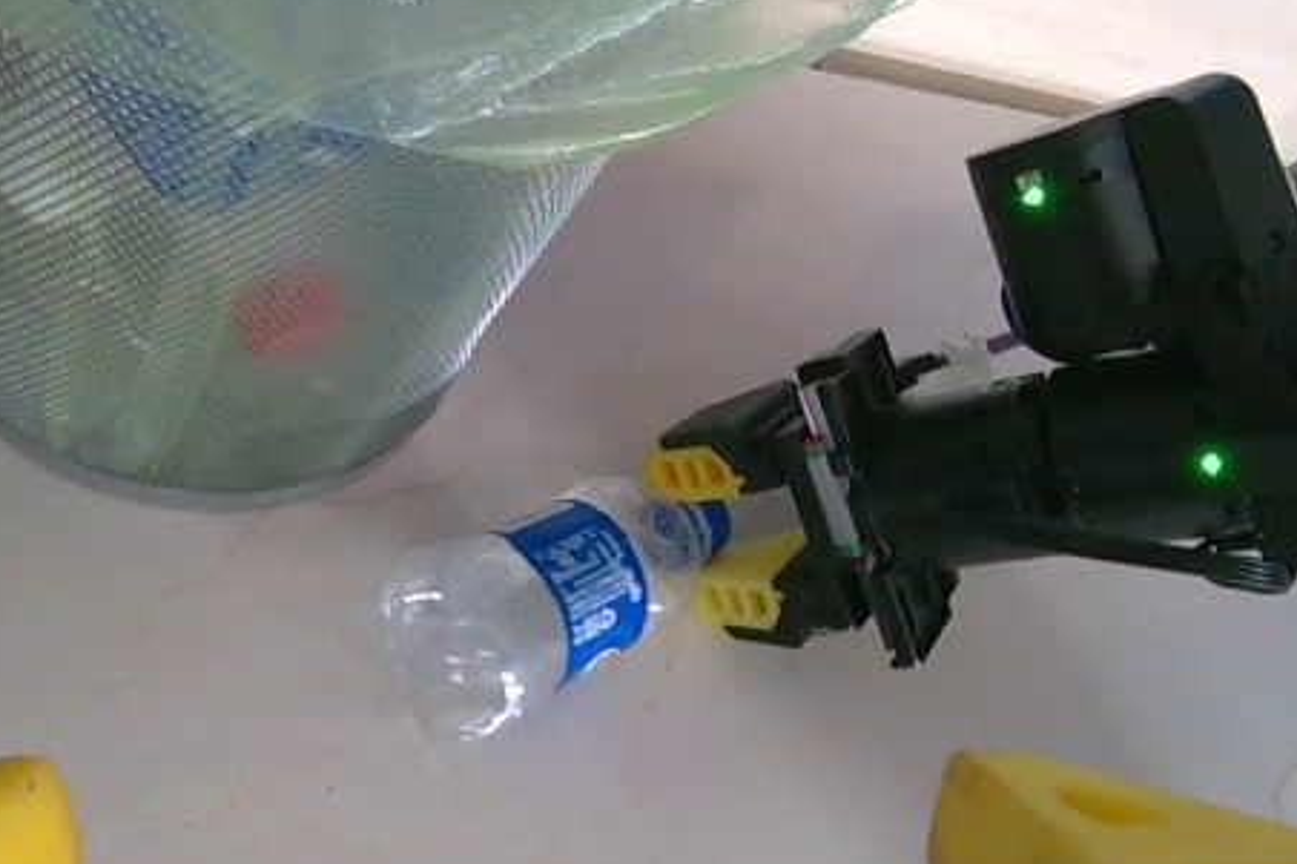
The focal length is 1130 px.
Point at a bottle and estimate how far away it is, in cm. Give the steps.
Position in the image: (497, 618)
Edge pixels: (531, 520), (597, 663)
Size in pixels = √((597 - 531)² + (663 - 520)²) = 157 px
Physical size ≈ 5.0 cm
Distance = focal length · physical size / size in pixels = 1130 · 5.0 / 157 = 36.0 cm
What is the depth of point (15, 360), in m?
0.330
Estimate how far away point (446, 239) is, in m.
0.278
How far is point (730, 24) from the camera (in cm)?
22.0
